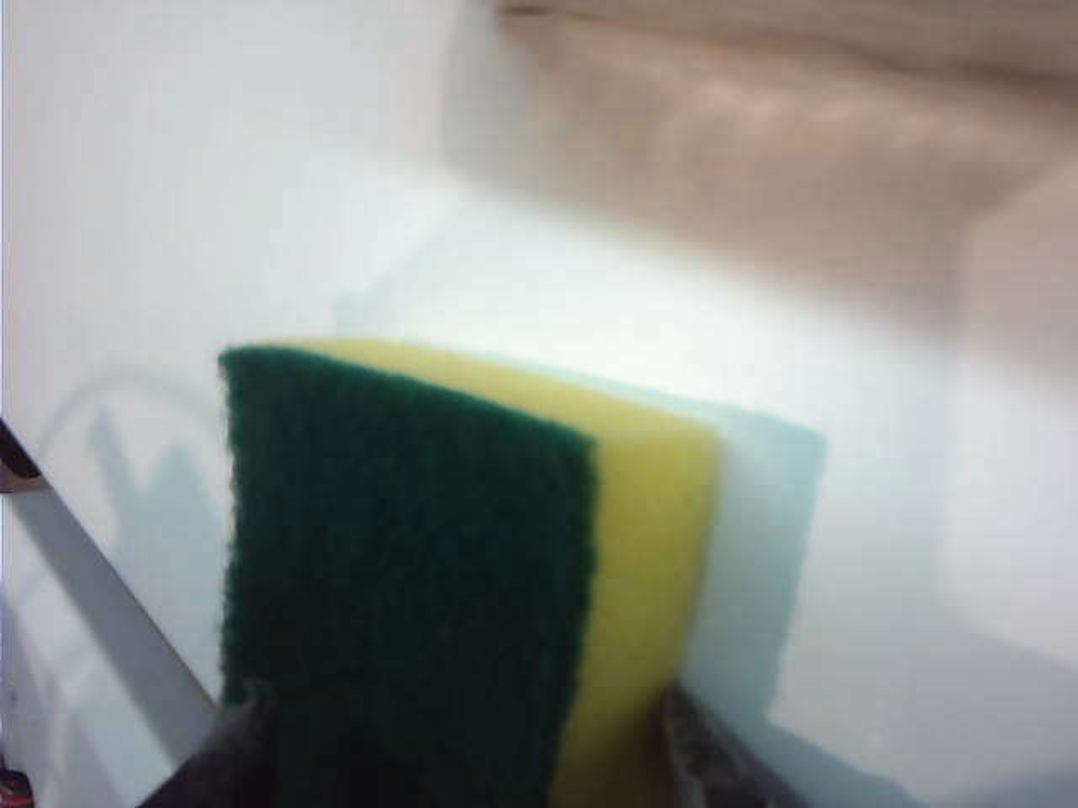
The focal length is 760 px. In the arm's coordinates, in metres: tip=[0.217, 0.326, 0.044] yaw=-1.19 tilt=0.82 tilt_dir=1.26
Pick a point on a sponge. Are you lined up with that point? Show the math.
Sponge: pixel (457, 574)
Where the gripper would land if lowered straight down: (477, 699)
Gap right in the image ≈ 0.003 m
Gap up in the image ≈ 0.017 m
Image right, in the arm's axes = (cos(yaw), sin(yaw)) = (cos(-1.19), sin(-1.19)) = (0.372, -0.928)
Image up, in the arm's axes = (-sin(yaw), cos(yaw)) = (0.928, 0.372)
Move = gap right * image right + gap up * image up = 0.003 * (0.372, -0.928) + 0.017 * (0.928, 0.372) = (0.017, 0.004) m
Goal = tip + move = (0.217, 0.326) + (0.017, 0.004) = (0.234, 0.330) m
Length of the move = sqrt(0.017^2 + 0.004^2) = 0.017 m
Lined up (within 0.02 m)? 0.017 < 0.02, so yes
